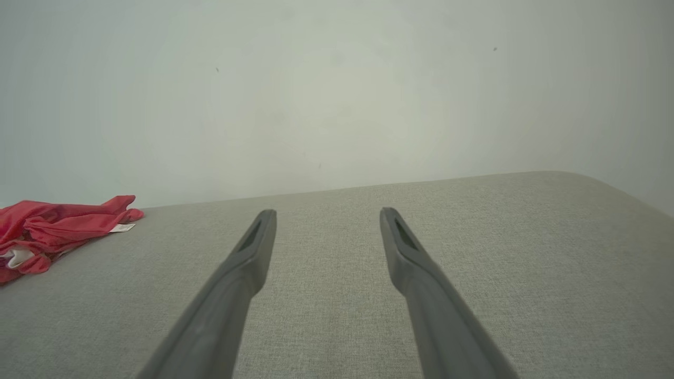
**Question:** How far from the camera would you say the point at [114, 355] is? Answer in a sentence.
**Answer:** In camera coordinates, the point at [114, 355] has a depth of 224 mm.

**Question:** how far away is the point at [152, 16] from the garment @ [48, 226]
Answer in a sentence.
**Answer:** Taking depth into account, the garment @ [48, 226] and the point at [152, 16] are 462 mm apart.

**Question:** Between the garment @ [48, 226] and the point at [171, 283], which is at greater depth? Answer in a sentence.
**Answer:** Of the garment @ [48, 226] and the point at [171, 283], the one sitting further away is the garment @ [48, 226].

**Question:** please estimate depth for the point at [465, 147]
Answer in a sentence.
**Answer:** Along the camera's viewing axis, the point at [465, 147] is 562 mm out.

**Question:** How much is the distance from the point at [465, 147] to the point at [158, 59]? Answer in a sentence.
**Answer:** The distance of the point at [465, 147] from the point at [158, 59] is about 706 mm.

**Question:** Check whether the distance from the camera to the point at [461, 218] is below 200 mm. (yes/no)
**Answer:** no

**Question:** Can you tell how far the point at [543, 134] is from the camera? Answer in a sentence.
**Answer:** The distance between the lens and the point at [543, 134] is 530 mm.

